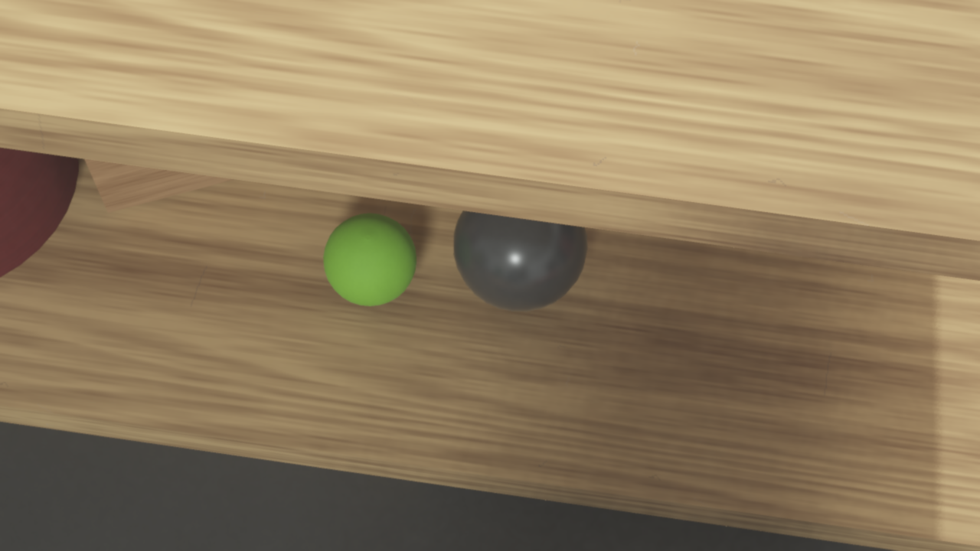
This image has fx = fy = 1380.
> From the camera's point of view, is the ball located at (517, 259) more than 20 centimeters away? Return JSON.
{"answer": true}
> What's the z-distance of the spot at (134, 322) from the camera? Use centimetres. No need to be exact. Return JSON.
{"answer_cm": 42}
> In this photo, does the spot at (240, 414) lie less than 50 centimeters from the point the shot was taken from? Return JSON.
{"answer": true}
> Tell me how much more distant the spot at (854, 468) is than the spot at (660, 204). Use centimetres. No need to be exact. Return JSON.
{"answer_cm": 15}
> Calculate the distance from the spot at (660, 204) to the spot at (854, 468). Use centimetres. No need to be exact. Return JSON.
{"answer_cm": 18}
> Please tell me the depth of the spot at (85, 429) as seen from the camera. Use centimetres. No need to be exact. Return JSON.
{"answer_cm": 41}
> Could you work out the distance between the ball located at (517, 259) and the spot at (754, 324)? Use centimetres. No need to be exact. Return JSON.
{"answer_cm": 8}
